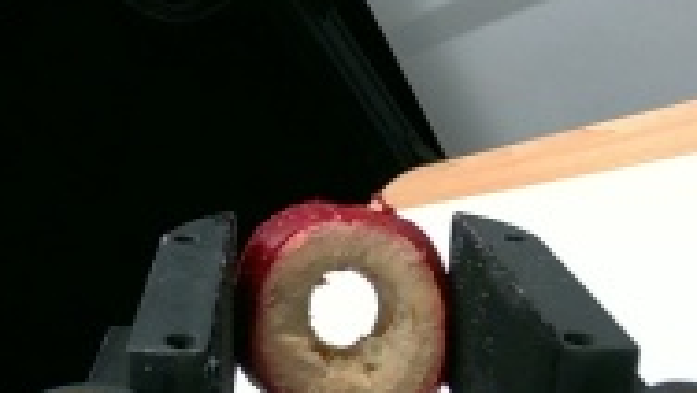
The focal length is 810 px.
**Question:** Estimate how far from the lens point (172, 187) is. Answer in m.
**Answer:** Point (172, 187) appears at a camera distance of 1.34 metres.

**Question:** Report the depth value at point (246, 320). Answer in m.
**Answer:** The range from the camera to point (246, 320) is 0.09 metres.

**Question:** How far away from the viewer does point (328, 153) sit, in m?
**Answer:** From the lens, point (328, 153) is about 1.52 metres away.

**Question:** Straight-line distance, point (328, 153) to point (172, 187), in m?
**Answer:** The Euclidean distance from point (328, 153) to point (172, 187) measures 0.32 metres.

**Question:** Estimate the real-world distance between point (272, 101) and point (246, 320). Answer in m.
**Answer:** Straight-line distance, point (272, 101) to point (246, 320): 1.39 metres.

**Question:** I want to know how far point (646, 228) is from the camera. Answer in m.
**Answer:** The scene depth at point (646, 228) is 0.38 metres.

